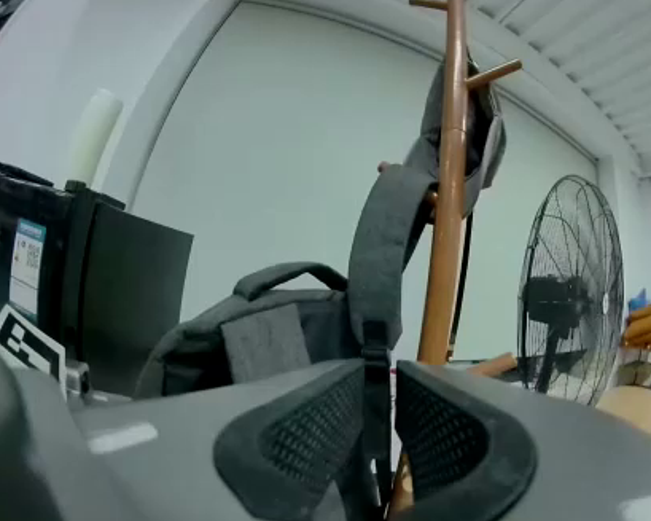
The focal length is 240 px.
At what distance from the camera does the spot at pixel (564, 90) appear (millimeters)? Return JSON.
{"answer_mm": 1028}

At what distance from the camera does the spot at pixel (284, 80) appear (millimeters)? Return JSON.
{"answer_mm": 998}

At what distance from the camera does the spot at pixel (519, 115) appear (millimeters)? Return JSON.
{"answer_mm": 1192}

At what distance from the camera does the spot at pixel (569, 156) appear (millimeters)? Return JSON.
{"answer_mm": 1293}

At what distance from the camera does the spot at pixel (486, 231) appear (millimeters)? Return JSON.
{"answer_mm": 1186}

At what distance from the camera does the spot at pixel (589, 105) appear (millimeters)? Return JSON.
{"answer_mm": 1066}

